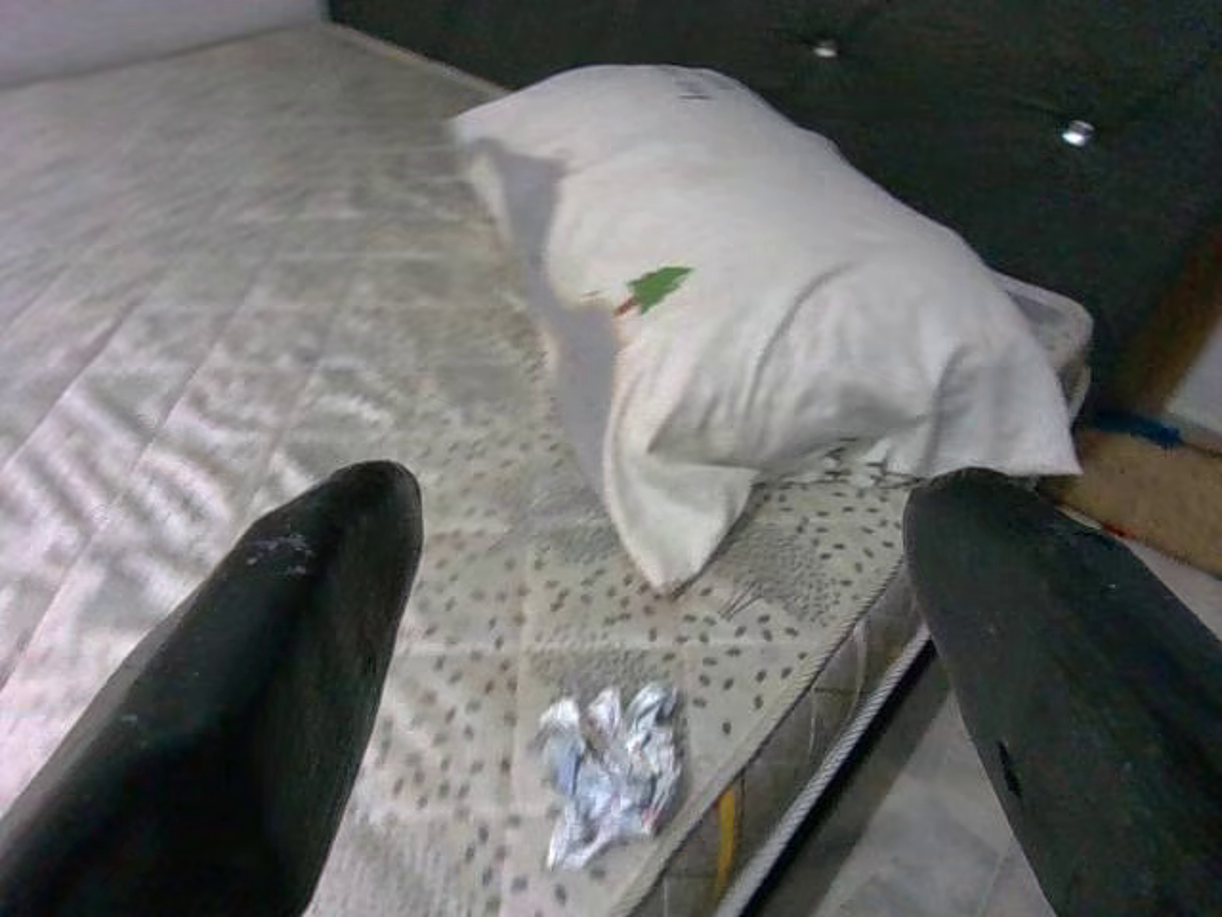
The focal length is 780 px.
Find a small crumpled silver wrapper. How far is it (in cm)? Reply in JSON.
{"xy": [610, 770], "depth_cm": 38.7}
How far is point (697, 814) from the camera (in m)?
0.400
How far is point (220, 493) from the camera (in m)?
0.538
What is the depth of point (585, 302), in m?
0.577
